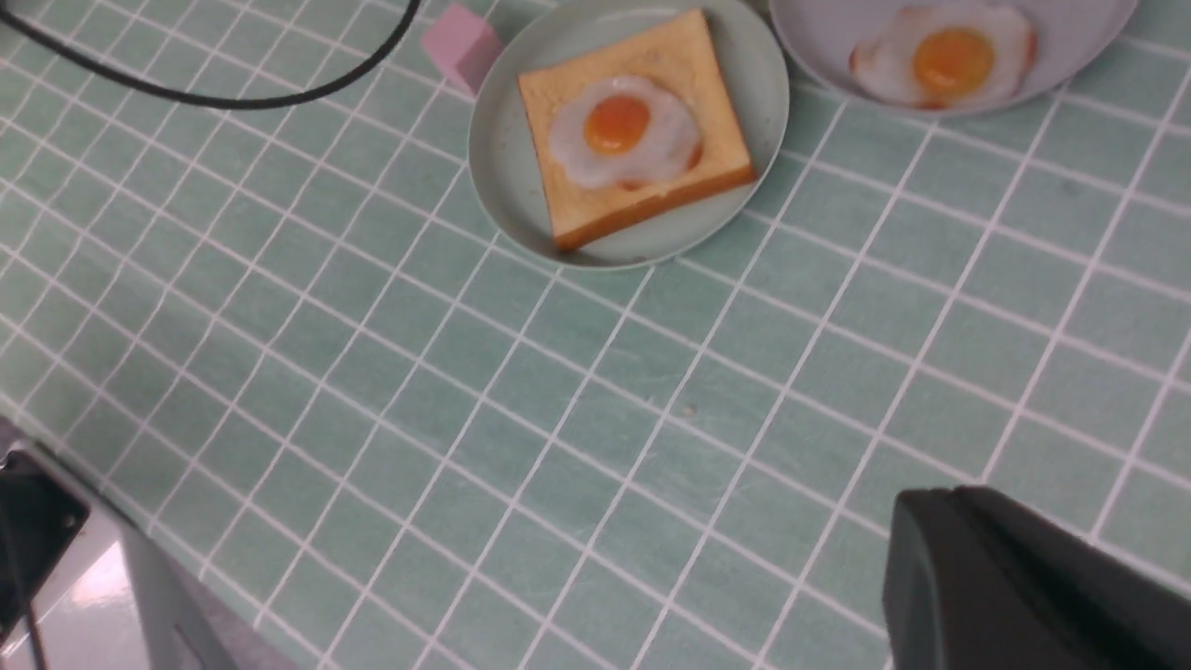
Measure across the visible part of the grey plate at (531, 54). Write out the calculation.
Real size ≈ 18.8 cm
Edges: (469, 134), (782, 134)
Apparent size = 782 - 469 = 313 px
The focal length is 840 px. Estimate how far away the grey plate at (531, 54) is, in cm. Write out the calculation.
Distance = focal length * real size / apparent size = 840 * 18.8 / 313 = 50.5 cm
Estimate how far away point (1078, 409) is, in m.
0.379
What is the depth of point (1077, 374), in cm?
38.4
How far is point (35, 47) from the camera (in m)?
0.707
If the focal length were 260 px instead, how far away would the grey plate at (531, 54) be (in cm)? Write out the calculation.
Distance = focal length * real size / apparent size = 260 * 18.8 / 313 = 15.6 cm
